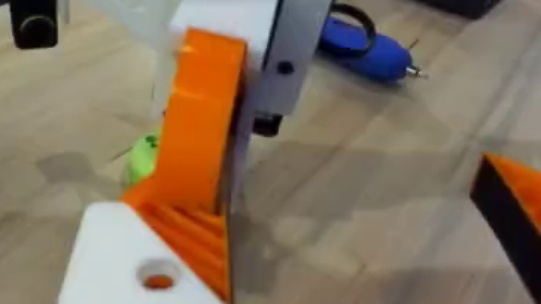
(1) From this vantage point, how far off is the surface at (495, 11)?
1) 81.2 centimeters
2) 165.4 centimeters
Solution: 1)
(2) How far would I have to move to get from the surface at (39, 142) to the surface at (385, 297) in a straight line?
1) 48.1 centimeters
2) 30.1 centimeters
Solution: 2)
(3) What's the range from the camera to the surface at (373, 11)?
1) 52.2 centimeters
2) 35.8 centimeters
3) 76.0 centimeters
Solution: 3)
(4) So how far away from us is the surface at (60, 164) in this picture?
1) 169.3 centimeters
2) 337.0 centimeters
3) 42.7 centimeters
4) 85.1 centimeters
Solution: 3)
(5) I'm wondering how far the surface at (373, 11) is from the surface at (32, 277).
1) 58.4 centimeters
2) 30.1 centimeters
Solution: 1)
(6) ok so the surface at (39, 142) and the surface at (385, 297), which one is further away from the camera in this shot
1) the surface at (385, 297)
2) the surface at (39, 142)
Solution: 2)
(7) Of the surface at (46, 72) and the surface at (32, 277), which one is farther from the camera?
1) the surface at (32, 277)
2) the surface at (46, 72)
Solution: 2)
